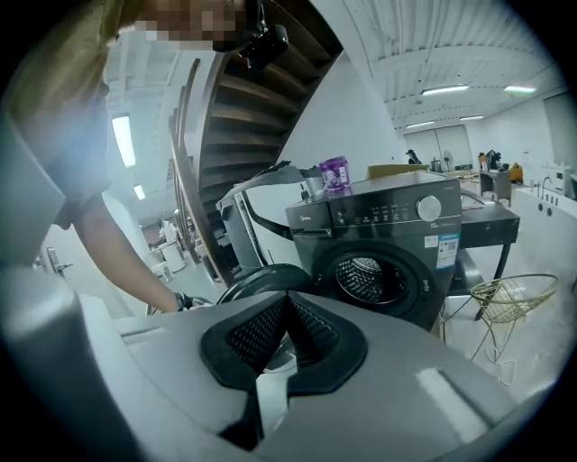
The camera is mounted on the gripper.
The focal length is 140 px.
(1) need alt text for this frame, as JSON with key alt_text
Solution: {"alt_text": "Fisheye view over a gripper facing a dark front-loading appliance with its round door open, a person's arm on the left and a wooden staircase behind"}
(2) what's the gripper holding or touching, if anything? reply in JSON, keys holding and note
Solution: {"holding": null, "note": "no clear object held between the black textured fingers"}
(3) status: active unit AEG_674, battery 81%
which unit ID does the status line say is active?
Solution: The active unit is AEG_674.
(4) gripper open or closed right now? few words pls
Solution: Looks partly open
(5) Identify whichever of the point at (290, 135) and the purple tub at pixel (333, 173) lies farther from the camera.
Solution: The point at (290, 135).
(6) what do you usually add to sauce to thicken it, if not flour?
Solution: Cornstarch slurry
(7) Out of the point at (277, 207) and the point at (216, 286), which is closer in?
Solution: The point at (277, 207).
